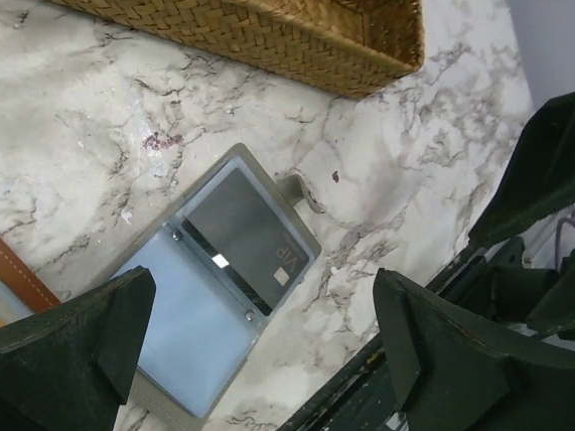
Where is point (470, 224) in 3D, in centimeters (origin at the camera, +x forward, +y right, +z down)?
(45.8, 21.2, 1.0)

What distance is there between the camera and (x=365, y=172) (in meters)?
0.351

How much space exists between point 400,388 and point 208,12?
20.4cm

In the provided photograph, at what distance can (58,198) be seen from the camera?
0.657 ft

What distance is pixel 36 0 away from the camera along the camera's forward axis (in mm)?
203

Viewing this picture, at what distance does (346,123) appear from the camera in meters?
0.342

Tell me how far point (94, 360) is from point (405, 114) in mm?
366

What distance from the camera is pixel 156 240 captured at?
0.219m

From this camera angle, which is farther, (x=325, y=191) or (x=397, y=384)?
(x=325, y=191)

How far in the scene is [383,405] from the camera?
1.116 ft

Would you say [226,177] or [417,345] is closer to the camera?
[417,345]

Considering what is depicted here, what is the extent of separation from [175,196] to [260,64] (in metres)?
0.109

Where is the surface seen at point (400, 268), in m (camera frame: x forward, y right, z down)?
(0.370, 0.105, 0.050)

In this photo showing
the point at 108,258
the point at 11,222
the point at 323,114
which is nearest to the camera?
the point at 11,222

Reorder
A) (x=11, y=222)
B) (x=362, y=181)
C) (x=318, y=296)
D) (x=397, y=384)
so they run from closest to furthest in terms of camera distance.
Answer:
(x=397, y=384) < (x=11, y=222) < (x=318, y=296) < (x=362, y=181)

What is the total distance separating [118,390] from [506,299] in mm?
434

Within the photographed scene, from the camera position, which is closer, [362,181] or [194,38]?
[194,38]

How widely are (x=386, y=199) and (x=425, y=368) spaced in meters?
0.276

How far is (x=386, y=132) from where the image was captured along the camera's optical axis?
0.375m

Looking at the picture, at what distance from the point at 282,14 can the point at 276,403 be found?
0.248 m

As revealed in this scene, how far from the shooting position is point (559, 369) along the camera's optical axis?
0.054 meters

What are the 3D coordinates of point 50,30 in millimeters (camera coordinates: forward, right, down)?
(206, -124, -97)

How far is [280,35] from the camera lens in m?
0.243
